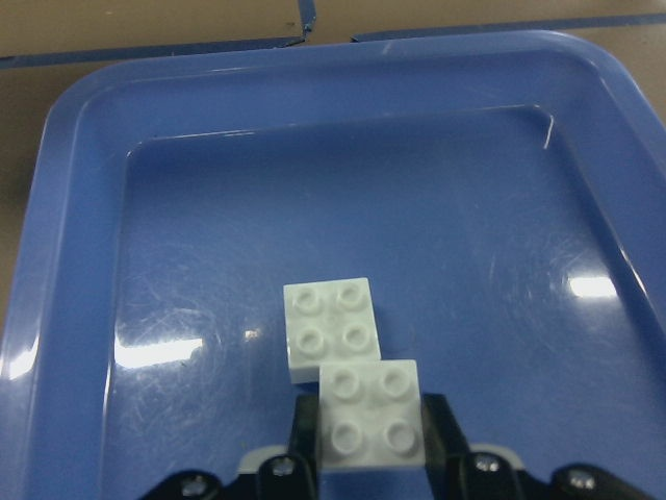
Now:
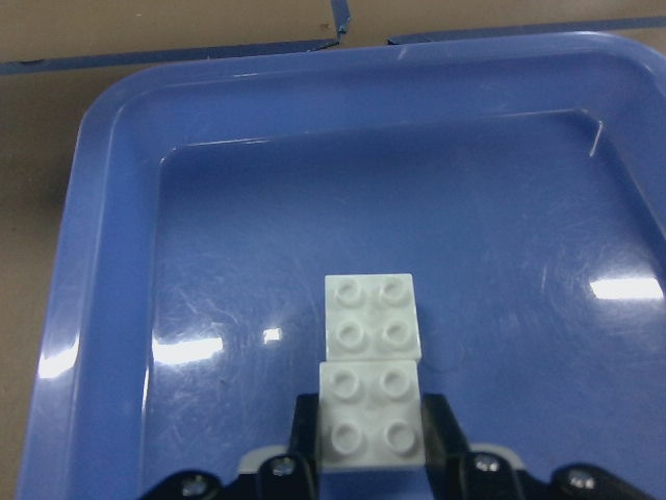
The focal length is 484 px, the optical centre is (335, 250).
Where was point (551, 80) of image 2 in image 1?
[504, 76]
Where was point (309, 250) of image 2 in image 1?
[270, 240]
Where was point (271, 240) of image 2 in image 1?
[233, 230]
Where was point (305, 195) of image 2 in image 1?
[267, 187]
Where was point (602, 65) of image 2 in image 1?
[552, 61]
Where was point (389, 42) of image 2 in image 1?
[353, 39]
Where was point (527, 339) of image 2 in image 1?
[475, 321]
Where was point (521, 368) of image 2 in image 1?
[469, 348]
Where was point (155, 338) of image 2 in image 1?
[118, 324]
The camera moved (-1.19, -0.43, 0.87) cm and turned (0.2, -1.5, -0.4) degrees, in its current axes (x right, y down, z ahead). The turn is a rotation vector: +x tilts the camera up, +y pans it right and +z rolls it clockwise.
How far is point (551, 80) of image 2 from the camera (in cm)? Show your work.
In image 1: (504, 76)
Lens distortion: small
Corrected for the turn = (504, 76) rotated by (-0.2, 1.5, 0.4) degrees = (519, 77)
Disparity in x = 519 − 551 = -32 px
Pixels from centre = 519 − 335 = 184 px
Depth = (focal length × move right − pixels from centre × move ahead) / disparity = (484 × (-1.19) − 184 × 0.87) / (-32) = (-575.96 − 160.08) / (-32) = -736.04 / (-32) = 23.0 cm
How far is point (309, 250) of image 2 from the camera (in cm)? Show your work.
In image 1: (270, 240)
Lens distortion: small
Corrected for the turn = (270, 240) rotated by (-0.2, 1.5, 0.4) degrees = (283, 241)
Disparity in x = 283 − 309 = -26 px
Pixels from centre = 283 − 335 = -52 px
Depth = (focal length × move right − pixels from centre × move ahead) / disparity = (484 × (-1.19) − (-52) × 0.87) / (-26) = (-575.96 − (-45.24)) / (-26) = -530.72 / (-26) = 20.4 cm
